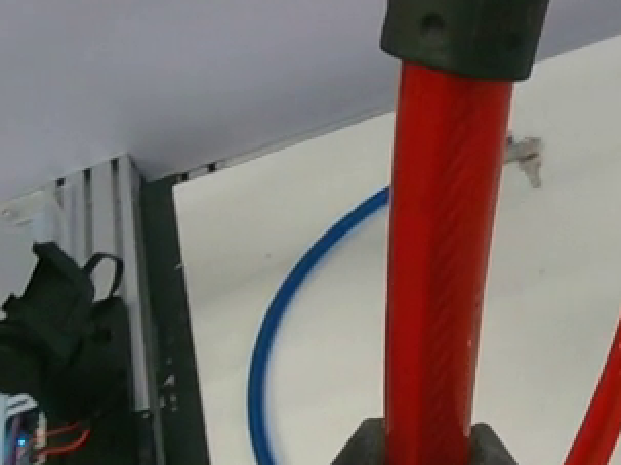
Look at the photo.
1. Estimate how far from the lens point (535,230) is. (Unit: cm)
66
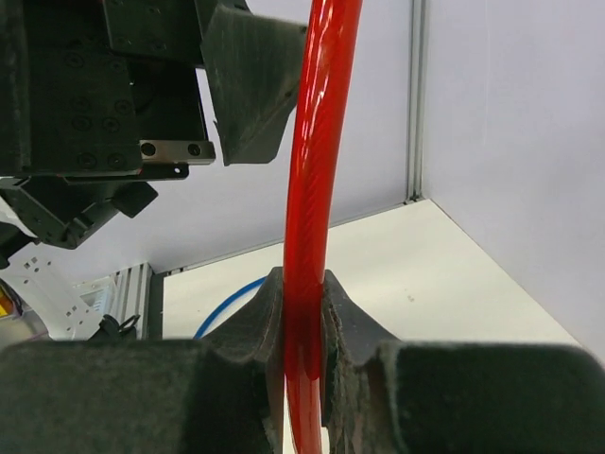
2. Estimate how far from the lens point (408,94) is. (Unit: cm)
85
